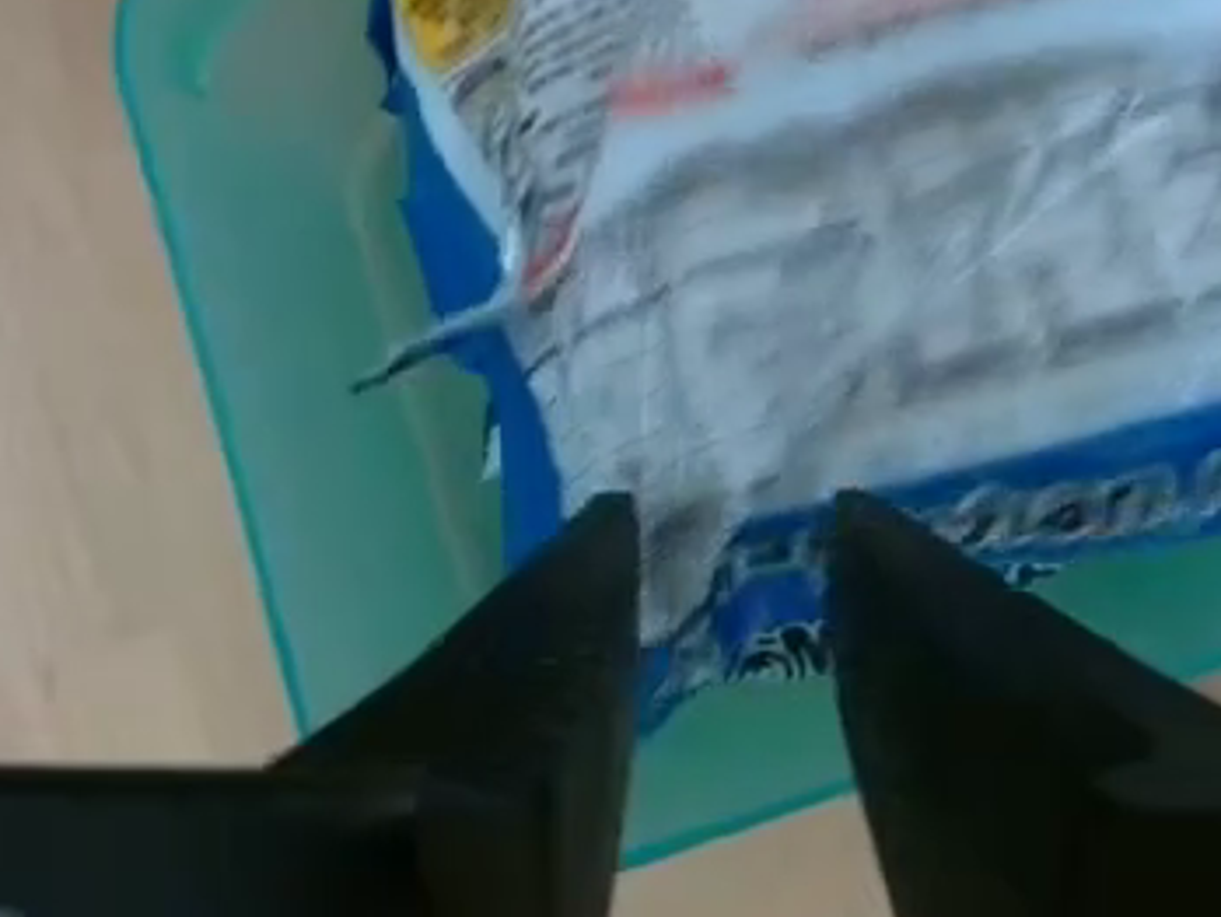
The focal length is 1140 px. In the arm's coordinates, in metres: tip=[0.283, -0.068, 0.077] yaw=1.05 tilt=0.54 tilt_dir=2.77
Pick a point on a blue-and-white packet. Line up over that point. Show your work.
Blue-and-white packet: pixel (1033, 222)
Spot straight below the gripper: (727, 537)
Error right in the picture ~ 0.033 m
Error up in the picture ~ 0.033 m
Picture right, in the arm's axes = (cos(yaw), sin(yaw)) = (cos(1.05), sin(1.05)) = (0.498, 0.867)
Picture up, in the arm's axes = (-sin(yaw), cos(yaw)) = (-0.867, 0.498)
Move = error right * picture right + error up * picture up = 0.033 * (0.498, 0.867) + 0.033 * (-0.867, 0.498) = (-0.012, 0.045) m
Target = tip + move = (0.283, -0.068) + (-0.012, 0.045) = (0.271, -0.023) m
Length of the move = sqrt((-0.012)**2 + 0.045**2) = 0.047 m
Lined up before the move (within 0.02 m)? 0.047 >= 0.02, so no
